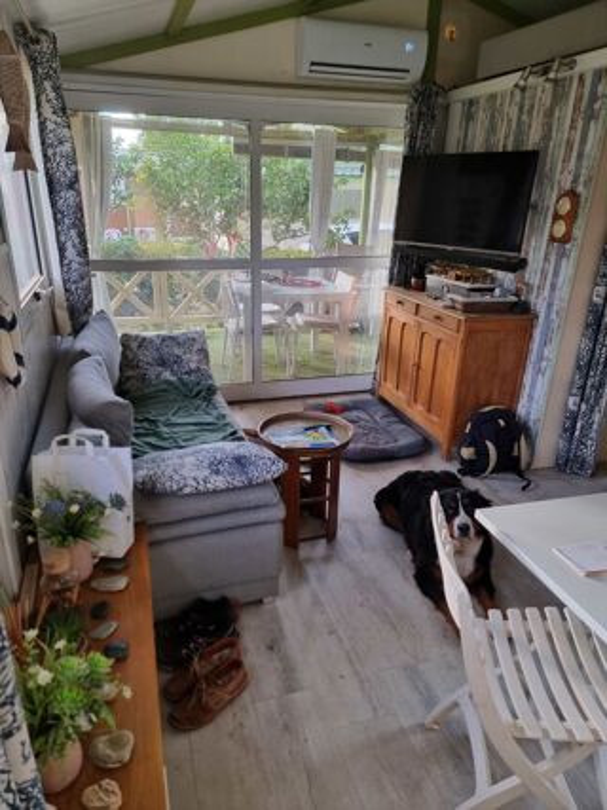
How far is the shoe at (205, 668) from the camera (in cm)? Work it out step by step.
Edges: (165, 702), (241, 646)
Actual size across the view ≈ 31.1 cm
Size in the image = sqrt((241 - 165)^2 + (702 - 646)^2) = 94 px
Focal length ≈ 560 px
Distance from the camera = focal length * actual size / size in the image = 560 * 31.1 / 94 = 185.3 cm
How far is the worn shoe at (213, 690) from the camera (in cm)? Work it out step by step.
Edges: (173, 729), (244, 662)
Actual size across the view ≈ 31.3 cm
Size in the image = sqrt((244 - 173)^2 + (729 - 662)^2) = 98 px
Distance from the camera = focal length * actual size / size in the image = 560 * 31.3 / 98 = 178.9 cm
